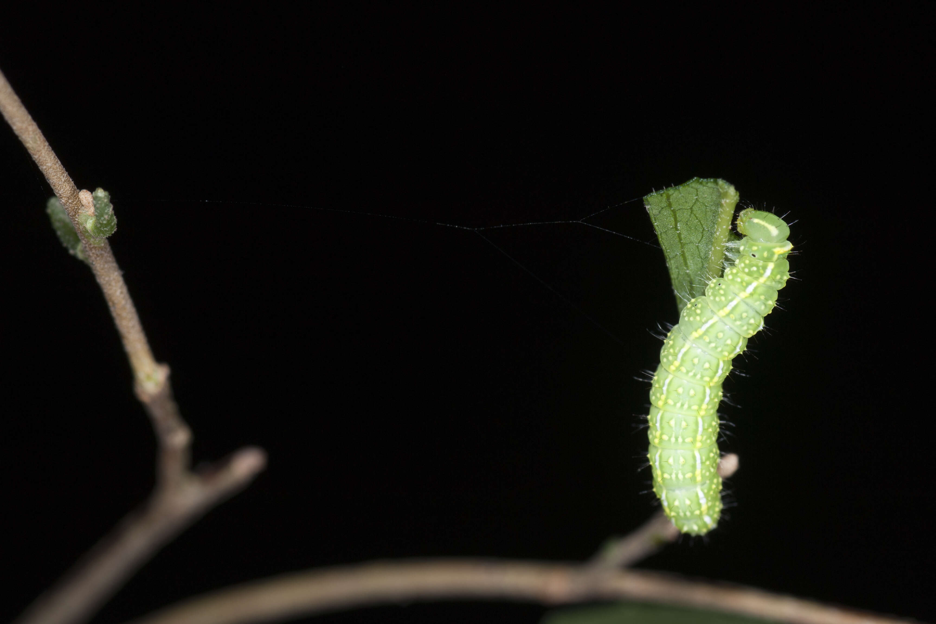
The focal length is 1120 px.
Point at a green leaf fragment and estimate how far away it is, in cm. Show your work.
Location: (692, 231)
Endpoints: (681, 311), (697, 178)
Apparent size = √((697 − 681)² + (311 − 178)²) = 134 px
Actual size ≈ 1.0 cm
Depth = focal length × actual size / apparent size = 1120 × 1.0 / 134 = 8.4 cm
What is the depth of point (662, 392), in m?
0.100
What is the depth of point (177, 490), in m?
0.078
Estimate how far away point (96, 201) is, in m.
0.072
